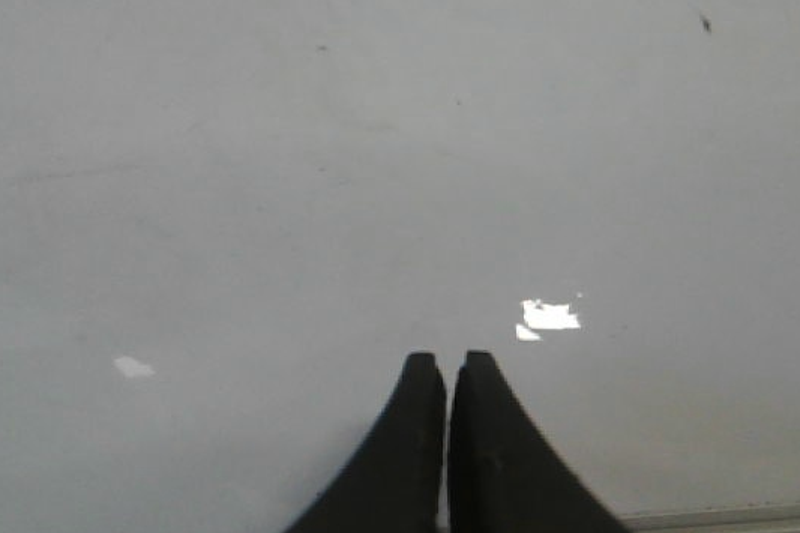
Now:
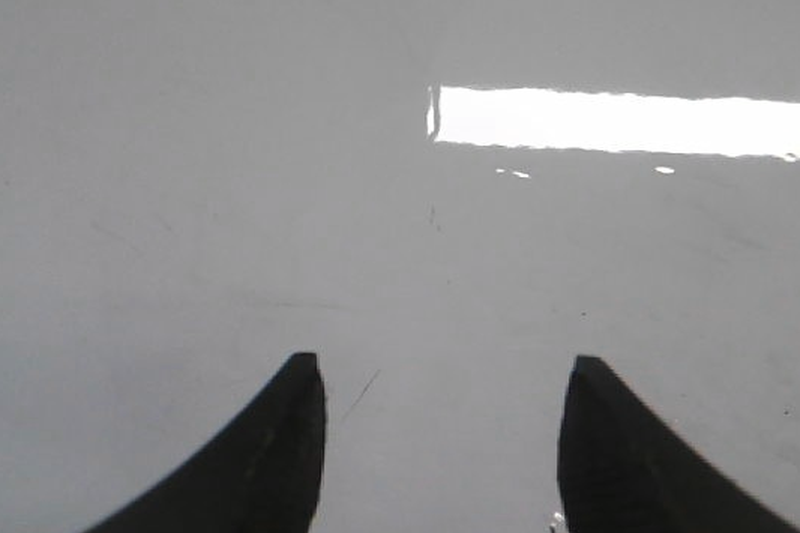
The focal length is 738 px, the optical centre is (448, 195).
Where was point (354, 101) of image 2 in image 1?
out of view
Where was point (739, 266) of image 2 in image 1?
out of view
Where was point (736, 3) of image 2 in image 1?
out of view
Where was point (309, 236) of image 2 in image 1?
out of view
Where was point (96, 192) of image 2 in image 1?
out of view
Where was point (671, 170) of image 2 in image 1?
out of view
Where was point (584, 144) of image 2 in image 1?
out of view
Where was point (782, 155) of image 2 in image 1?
out of view
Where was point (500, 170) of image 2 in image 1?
out of view
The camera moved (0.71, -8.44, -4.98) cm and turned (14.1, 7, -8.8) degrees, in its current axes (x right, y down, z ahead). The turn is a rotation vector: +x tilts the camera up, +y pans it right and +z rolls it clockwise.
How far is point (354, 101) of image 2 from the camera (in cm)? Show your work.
Match in image 1: out of view, so can't triangulate
Estimated depth ≈ 24.2 cm
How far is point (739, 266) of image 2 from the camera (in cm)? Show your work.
Match in image 1: out of view, so can't triangulate
Estimated depth ≈ 24.0 cm
